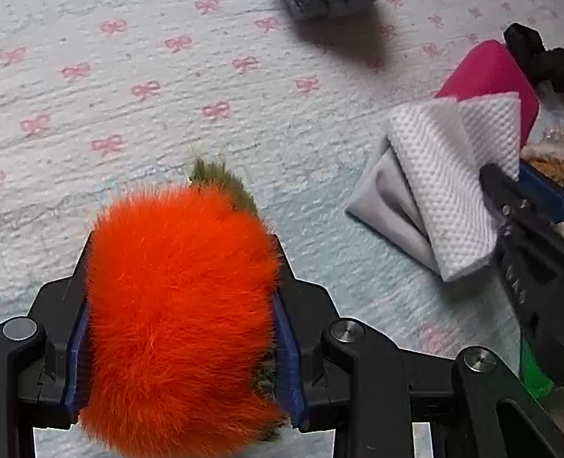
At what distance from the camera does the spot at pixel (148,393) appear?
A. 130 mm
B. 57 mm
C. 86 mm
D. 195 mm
C.
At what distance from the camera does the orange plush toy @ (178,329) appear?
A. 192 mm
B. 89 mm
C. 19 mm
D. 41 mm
B.
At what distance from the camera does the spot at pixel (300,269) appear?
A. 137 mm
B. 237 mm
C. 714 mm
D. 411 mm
B.
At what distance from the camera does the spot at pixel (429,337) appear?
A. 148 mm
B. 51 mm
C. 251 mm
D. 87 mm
C.
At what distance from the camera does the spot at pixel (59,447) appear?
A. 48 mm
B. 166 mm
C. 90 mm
B.
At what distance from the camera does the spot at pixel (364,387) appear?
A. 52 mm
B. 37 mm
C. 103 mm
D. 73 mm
D.
